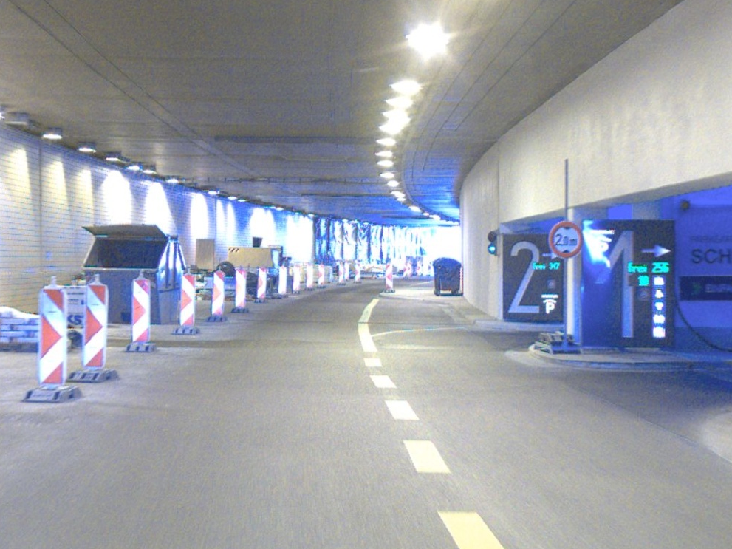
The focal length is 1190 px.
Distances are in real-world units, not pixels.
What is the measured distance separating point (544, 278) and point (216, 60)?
13.5m

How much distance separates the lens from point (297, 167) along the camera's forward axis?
131ft

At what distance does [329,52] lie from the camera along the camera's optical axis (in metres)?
17.5

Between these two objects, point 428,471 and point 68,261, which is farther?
point 68,261

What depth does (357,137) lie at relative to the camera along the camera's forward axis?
1180 inches

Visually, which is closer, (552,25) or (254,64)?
(552,25)

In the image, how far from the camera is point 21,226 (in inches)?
1118

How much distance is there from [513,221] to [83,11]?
1546cm

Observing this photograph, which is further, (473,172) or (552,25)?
(473,172)

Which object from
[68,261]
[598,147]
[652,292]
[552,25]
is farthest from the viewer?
[68,261]

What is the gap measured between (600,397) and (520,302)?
1560cm

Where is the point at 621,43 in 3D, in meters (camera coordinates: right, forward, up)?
(3.52, 16.67, 3.05)

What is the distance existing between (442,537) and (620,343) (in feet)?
44.2

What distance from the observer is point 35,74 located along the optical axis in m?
19.9

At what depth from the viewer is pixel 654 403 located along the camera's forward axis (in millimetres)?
13677

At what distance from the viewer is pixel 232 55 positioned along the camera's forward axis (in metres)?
17.9

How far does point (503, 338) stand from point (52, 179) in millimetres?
13389

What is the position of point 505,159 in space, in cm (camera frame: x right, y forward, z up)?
(336, 2894, 262)

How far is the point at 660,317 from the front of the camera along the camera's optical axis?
65.0 feet

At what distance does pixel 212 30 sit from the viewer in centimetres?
1598

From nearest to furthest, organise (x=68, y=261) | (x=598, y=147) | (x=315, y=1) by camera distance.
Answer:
1. (x=315, y=1)
2. (x=598, y=147)
3. (x=68, y=261)

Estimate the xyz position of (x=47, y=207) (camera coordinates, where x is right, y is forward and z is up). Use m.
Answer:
(-8.33, 30.76, 1.67)

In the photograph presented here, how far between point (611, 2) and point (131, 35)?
6.34m
